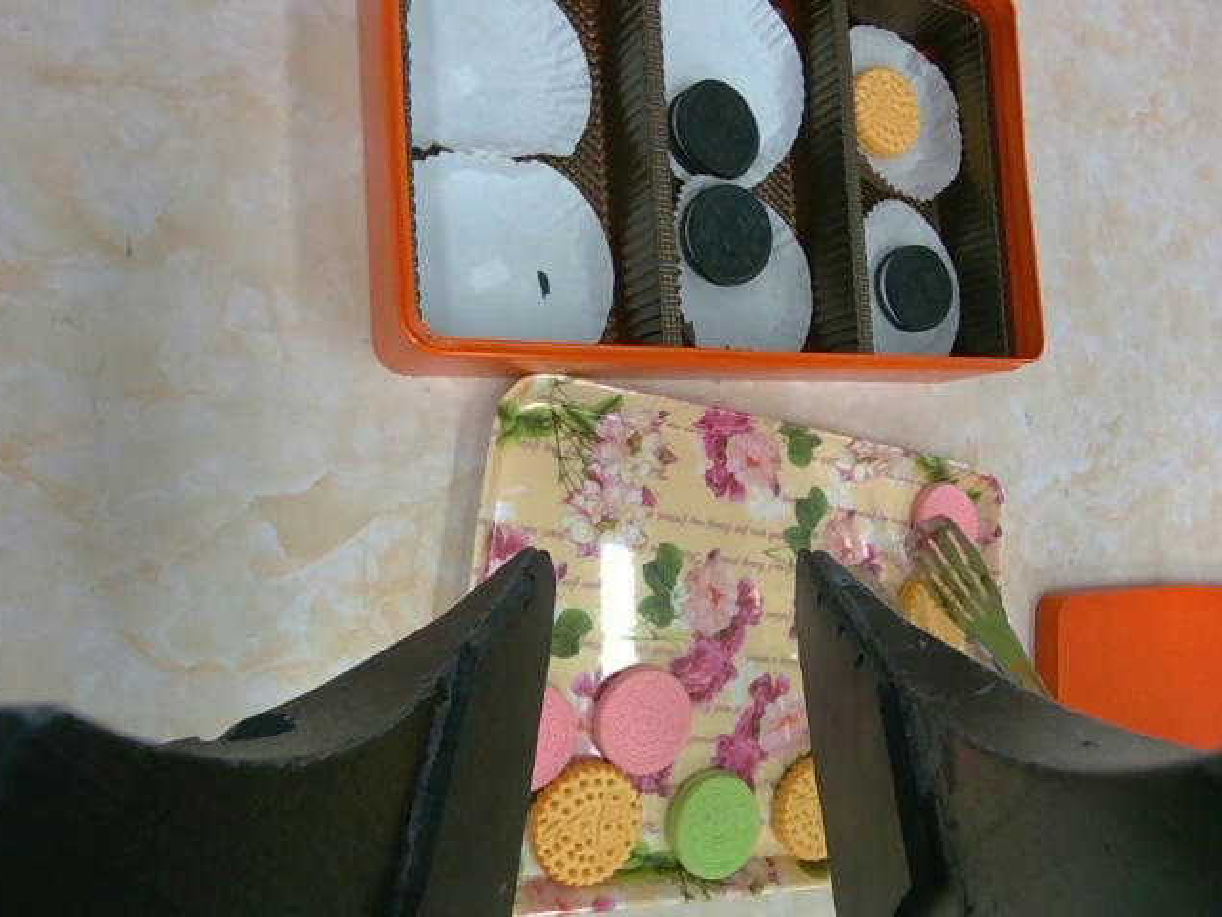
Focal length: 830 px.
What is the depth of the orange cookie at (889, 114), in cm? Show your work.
True size ≈ 4.9 cm
Opposite edges: (886, 68), (892, 158)
Size in pixels = √((892 - 886)² + (158 - 68)²) = 90 px
Depth = focal length × true size / size in pixels = 830 × 4.9 / 90 = 45.2 cm
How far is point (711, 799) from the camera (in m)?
0.36
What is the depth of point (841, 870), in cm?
10.6
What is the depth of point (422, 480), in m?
0.33
